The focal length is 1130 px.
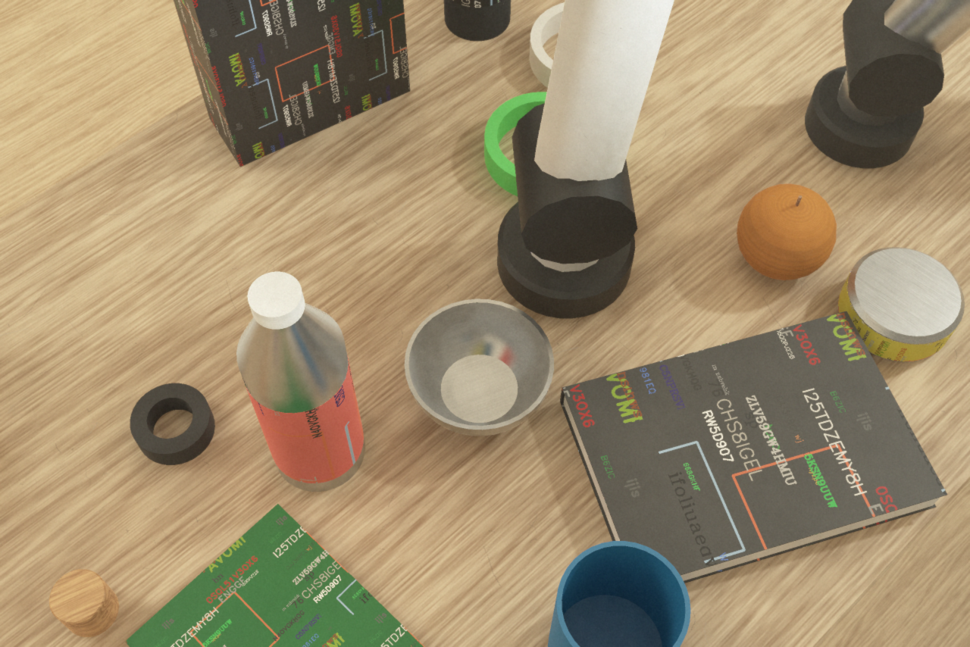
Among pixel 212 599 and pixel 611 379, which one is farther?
pixel 611 379

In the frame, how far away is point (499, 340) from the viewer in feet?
2.724

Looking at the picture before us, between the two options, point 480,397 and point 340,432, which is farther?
point 480,397

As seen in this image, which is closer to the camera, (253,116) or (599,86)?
(599,86)

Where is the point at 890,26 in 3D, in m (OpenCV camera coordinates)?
(0.303, -0.223, 0.843)

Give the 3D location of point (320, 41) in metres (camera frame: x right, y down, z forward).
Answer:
(-0.127, -0.218, 0.870)

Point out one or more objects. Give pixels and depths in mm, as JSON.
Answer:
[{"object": "bottle", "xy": [301, 386], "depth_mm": 658}]

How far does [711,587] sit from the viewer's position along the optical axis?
2.457ft

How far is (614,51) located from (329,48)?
1.030 ft

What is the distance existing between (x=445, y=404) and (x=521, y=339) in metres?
0.073

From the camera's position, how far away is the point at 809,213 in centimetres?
82.6

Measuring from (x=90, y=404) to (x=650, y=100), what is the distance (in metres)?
0.520

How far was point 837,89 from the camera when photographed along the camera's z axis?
0.931m

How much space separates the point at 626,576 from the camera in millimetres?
706

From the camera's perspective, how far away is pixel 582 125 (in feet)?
2.299

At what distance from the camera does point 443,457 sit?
0.797 m

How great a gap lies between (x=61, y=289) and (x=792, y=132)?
60.8 centimetres

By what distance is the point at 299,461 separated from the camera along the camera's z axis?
29.09 inches
